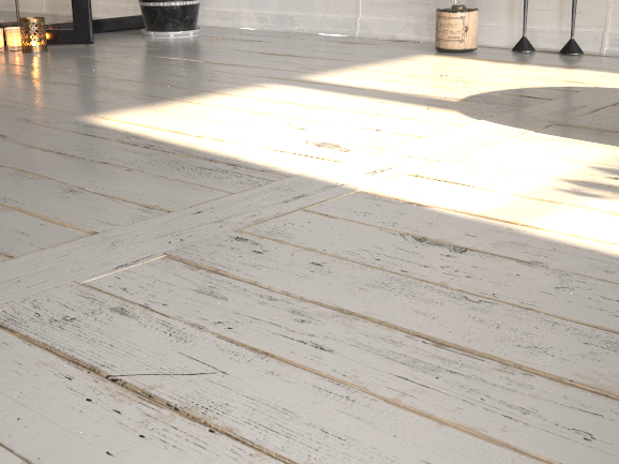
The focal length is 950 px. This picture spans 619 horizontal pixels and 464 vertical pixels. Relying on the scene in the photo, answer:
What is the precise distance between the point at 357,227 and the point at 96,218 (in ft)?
1.49

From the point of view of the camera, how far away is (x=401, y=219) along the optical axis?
1609mm

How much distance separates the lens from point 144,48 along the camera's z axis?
4.03m

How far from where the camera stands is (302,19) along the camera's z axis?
4.54m

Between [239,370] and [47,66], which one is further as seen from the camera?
[47,66]

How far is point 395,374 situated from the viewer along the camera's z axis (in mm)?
1052

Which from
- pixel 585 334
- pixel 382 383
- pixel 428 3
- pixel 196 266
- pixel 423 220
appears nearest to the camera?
pixel 382 383

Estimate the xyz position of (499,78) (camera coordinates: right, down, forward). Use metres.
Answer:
(0.61, -0.49, 3.05)

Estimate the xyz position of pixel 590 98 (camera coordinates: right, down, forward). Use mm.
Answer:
(791, -378, 2687)

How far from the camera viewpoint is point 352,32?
4.35 m

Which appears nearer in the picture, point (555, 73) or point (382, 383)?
point (382, 383)

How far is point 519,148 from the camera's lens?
6.92 feet

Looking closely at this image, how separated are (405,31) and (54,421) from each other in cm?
345

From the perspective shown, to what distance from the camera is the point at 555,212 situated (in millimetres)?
1634

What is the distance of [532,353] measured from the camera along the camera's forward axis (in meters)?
1.10

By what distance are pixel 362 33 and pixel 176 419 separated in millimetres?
3547

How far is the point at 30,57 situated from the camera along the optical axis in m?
3.80

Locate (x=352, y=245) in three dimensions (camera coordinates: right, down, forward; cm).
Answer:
(7, 2, 148)

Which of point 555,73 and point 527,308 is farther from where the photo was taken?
point 555,73

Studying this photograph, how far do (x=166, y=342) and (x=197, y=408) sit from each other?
176 millimetres

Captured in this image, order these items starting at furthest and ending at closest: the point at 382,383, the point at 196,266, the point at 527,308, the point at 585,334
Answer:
the point at 196,266 > the point at 527,308 > the point at 585,334 > the point at 382,383

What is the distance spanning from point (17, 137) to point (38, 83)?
901mm

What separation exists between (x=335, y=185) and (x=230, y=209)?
9.5 inches
